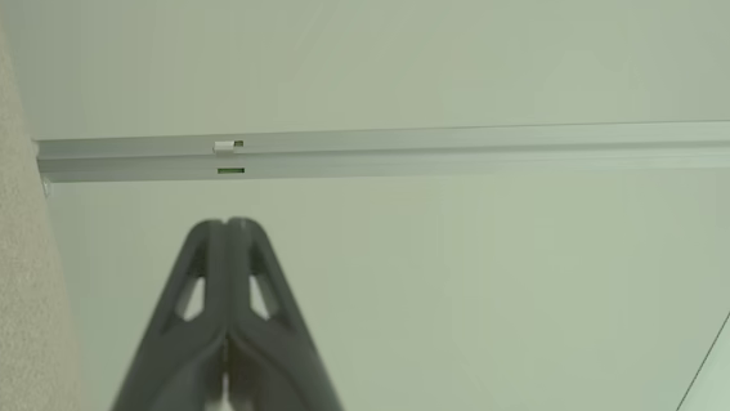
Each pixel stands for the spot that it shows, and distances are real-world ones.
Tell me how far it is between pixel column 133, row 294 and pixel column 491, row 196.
My estimate is 19.6 in.
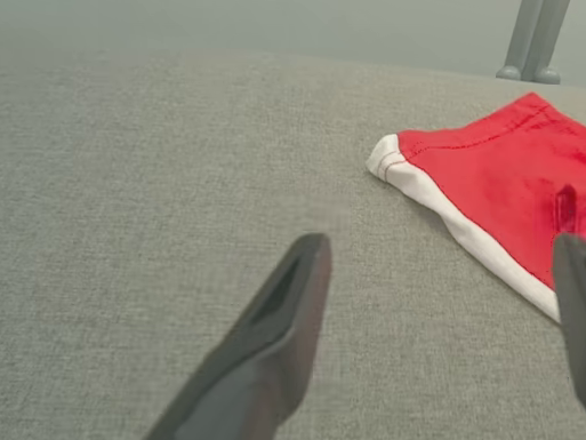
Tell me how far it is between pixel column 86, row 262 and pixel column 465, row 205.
My estimate is 6.3 in.
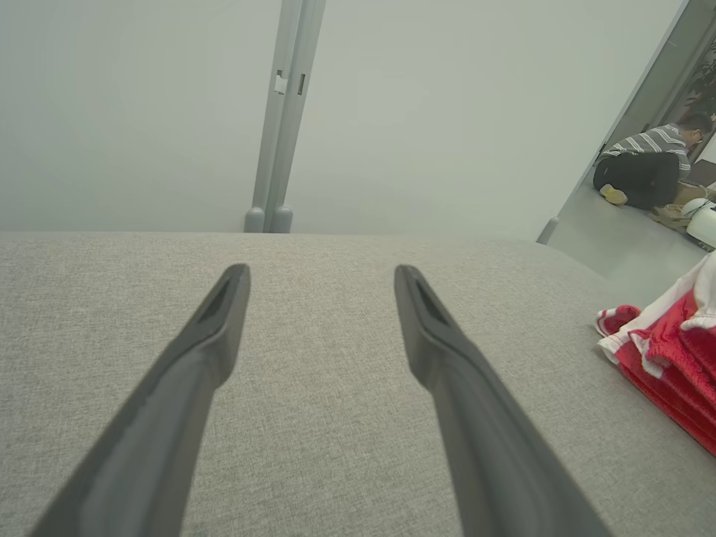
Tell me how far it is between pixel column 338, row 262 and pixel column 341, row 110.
My estimate is 16.6 in.
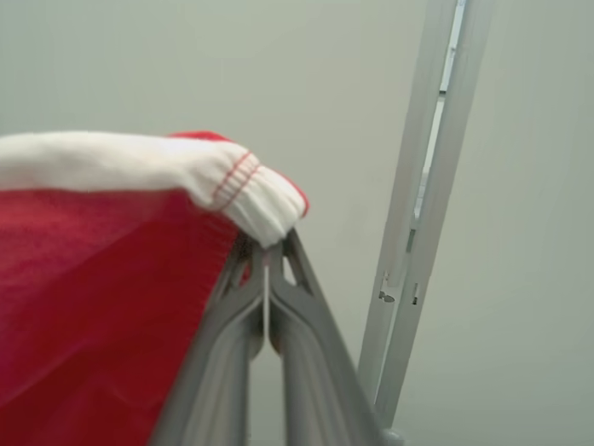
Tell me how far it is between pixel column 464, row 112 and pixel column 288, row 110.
My estimate is 9.4 in.
